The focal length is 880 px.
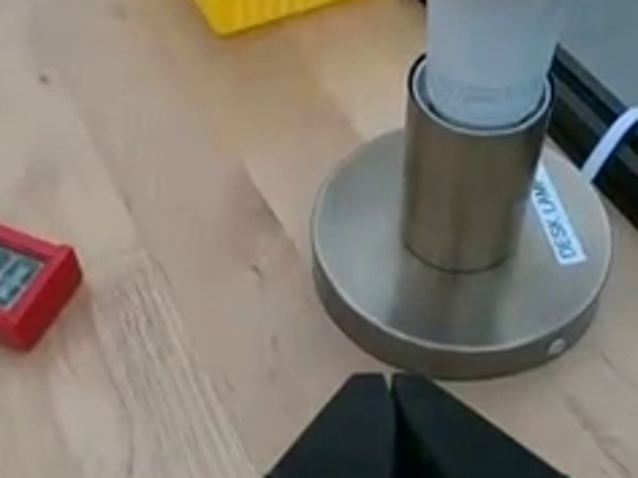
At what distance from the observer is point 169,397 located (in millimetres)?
270

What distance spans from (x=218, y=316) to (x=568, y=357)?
0.373ft

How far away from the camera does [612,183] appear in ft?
1.043

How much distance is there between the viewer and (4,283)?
11.16 inches

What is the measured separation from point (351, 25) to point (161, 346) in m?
0.179

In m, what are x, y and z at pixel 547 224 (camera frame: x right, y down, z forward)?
(0.074, -0.005, 0.290)

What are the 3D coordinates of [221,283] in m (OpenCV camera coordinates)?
(-0.034, 0.015, 0.299)

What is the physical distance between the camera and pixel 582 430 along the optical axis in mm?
264

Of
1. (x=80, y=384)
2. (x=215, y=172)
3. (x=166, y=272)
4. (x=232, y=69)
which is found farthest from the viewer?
(x=232, y=69)

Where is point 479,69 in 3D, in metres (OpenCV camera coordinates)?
(0.040, -0.042, 0.221)

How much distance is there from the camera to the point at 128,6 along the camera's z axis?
15.71 inches

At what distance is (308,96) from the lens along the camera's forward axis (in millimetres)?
361

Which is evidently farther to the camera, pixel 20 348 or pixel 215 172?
pixel 215 172

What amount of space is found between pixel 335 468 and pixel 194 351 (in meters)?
0.210

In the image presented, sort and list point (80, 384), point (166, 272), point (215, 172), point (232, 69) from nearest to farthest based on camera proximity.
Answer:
point (80, 384)
point (166, 272)
point (215, 172)
point (232, 69)

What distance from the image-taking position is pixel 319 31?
0.387 m

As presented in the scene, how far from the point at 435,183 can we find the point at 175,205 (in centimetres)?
11.0

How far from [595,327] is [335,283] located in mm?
87

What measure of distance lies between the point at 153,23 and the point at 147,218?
0.116 m

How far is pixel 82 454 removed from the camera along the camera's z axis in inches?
10.14

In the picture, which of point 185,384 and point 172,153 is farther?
point 172,153

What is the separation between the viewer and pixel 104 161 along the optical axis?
33.7cm

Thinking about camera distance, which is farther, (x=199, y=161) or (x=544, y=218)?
(x=199, y=161)
